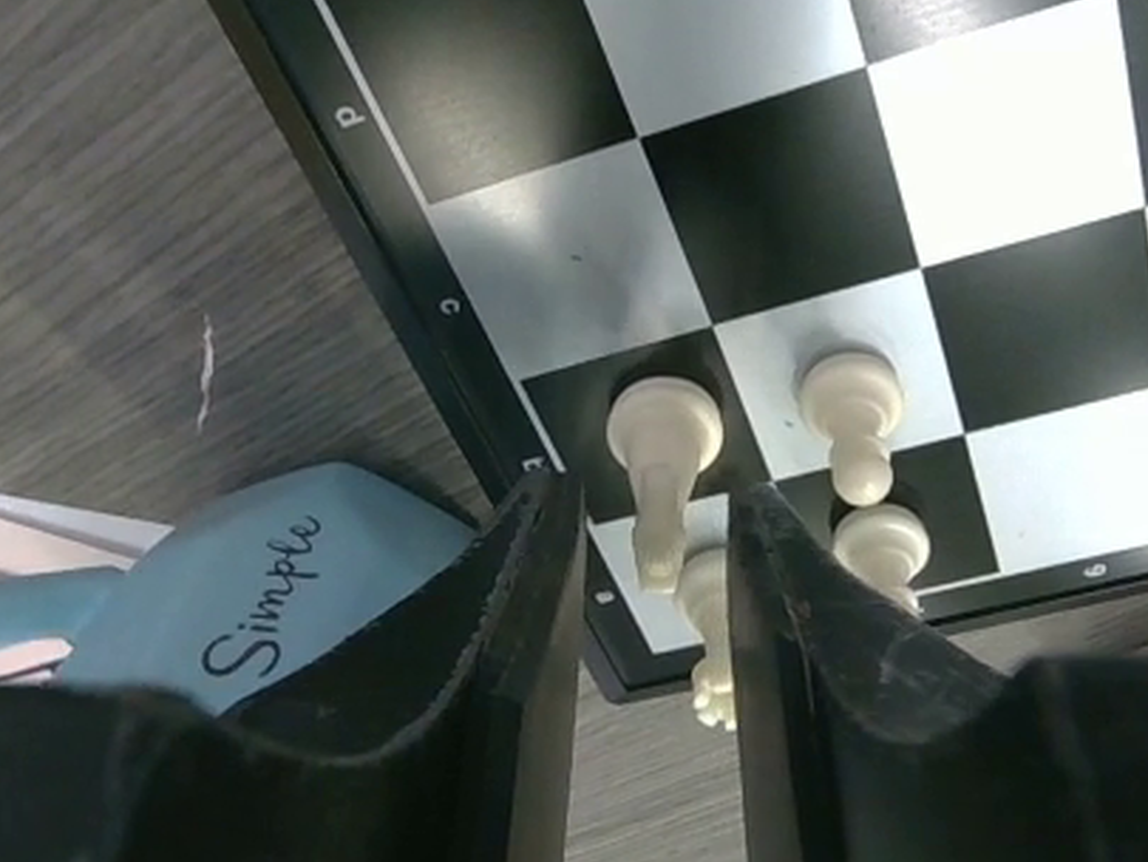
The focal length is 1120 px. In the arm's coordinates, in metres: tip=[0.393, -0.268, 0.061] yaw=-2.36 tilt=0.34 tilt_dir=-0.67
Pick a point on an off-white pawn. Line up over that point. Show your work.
Off-white pawn: at (664, 429)
Spot straight below the gripper: (659, 399)
Offset right in the picture ≈ 0.001 m
Offset up in the picture ≈ -0.005 m
Picture right, in the arm's axes = (cos(yaw), sin(yaw)) = (cos(-2.36), sin(-2.36)) = (-0.710, -0.704)
Picture up, in the arm's axes = (-sin(yaw), cos(yaw)) = (0.704, -0.710)
Move = offset right * picture right + offset up * picture up = 0.001 * (-0.710, -0.704) + (-0.005) * (0.704, -0.710) = (-0.004, 0.003) m
Goal = tip + move = (0.393, -0.268) + (-0.004, 0.003) = (0.389, -0.265) m
Distance to move = sqrt((-0.004)^2 + 0.003^2) = 0.005 m
Lined up before moving (within 0.02 m)? 0.005 < 0.02, so yes
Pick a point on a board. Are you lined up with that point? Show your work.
Board: at (1081, 41)
Spot straight below the gripper: (659, 399)
Offset right in the picture ≈ 0.054 m
Offset up in the picture ≈ 0.054 m
Picture right, in the arm's axes = (cos(yaw), sin(yaw)) = (cos(-2.36), sin(-2.36)) = (-0.710, -0.704)
Picture up, in the arm's axes = (-sin(yaw), cos(yaw)) = (0.704, -0.710)
Move = offset right * picture right + offset up * picture up = 0.054 * (-0.710, -0.704) + 0.054 * (0.704, -0.710) = (0.000, -0.076) m
Goal = tip + move = (0.393, -0.268) + (0.000, -0.076) = (0.393, -0.344) m
Distance to move = sqrt(0.000^2 + (-0.076)^2) = 0.076 m
Lined up (within 0.02 m)? 0.076 >= 0.02, so no
